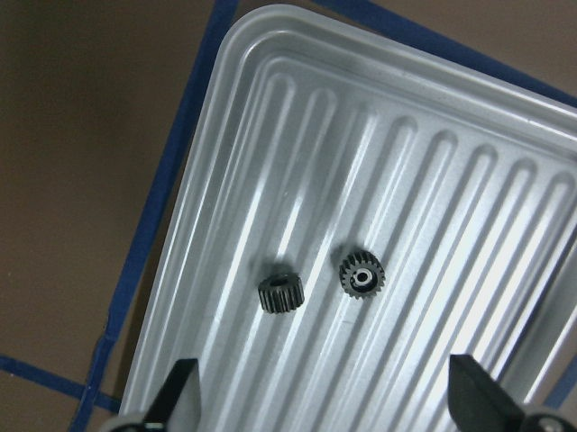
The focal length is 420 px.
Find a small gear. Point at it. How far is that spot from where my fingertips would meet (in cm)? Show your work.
Where the fingertips would meet: pixel (321, 366), depth ≈ 16.0 cm
Small gear: pixel (361, 272), depth ≈ 20.6 cm
Ahead = object depth − fingertip depth = 20.6 − 16.0 = 4.6 cm
Right of the fingertips ≈ 2.3 cm
Down from the fingertips ≈ -3.0 cm
Total distance = √(ahead² + right² + down²) = √(4.6² + 2.3² + (-3.0)²) = 6.0 cm
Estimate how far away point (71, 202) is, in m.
0.210
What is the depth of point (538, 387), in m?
0.228
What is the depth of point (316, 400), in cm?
23.2
